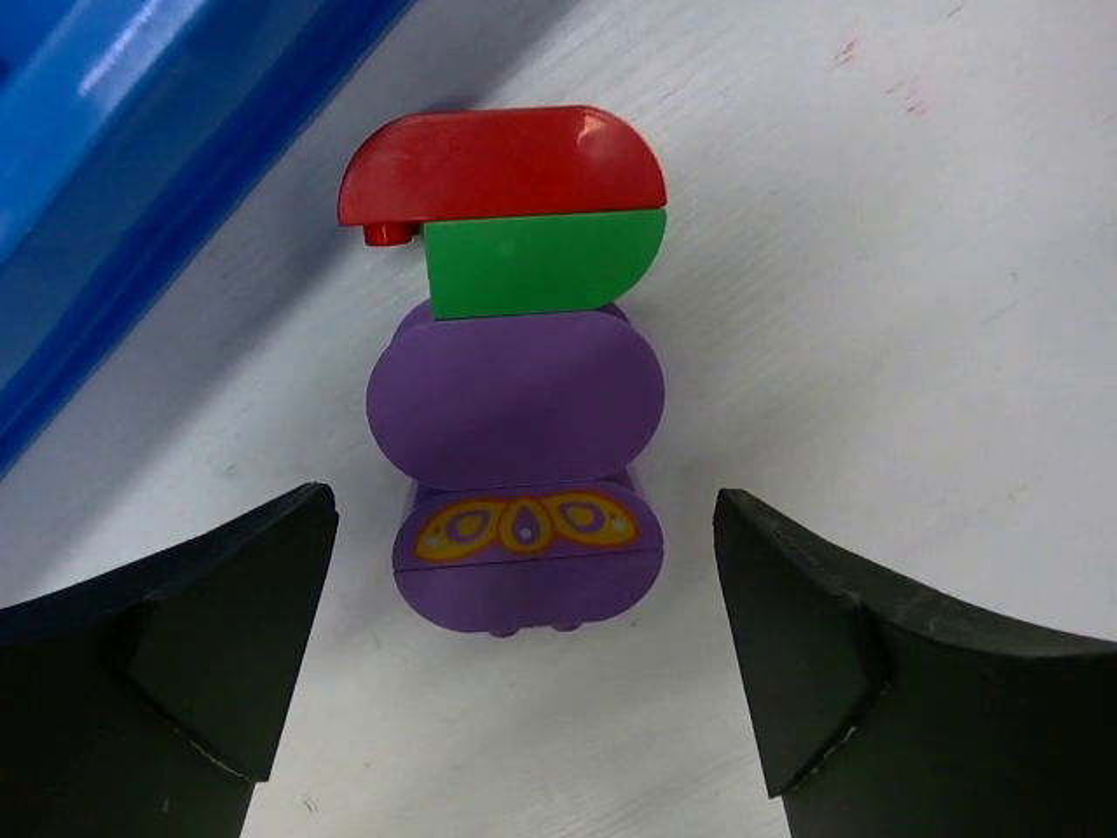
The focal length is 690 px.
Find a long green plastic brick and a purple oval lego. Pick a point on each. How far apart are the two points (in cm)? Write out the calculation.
Long green plastic brick: pixel (526, 262), depth: about 13.5 cm
Purple oval lego: pixel (536, 397), depth: about 14.4 cm
Gap across the image: about 2.6 cm
Depth gap = 14.4 - 13.5 = 0.9 cm
Distance = sqrt(gap across the image^2 + depth gap^2) = sqrt(2.6^2 + 0.9^2) = 2.8 cm
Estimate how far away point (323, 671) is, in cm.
20.5
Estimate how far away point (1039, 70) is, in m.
0.156
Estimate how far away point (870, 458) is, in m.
0.190
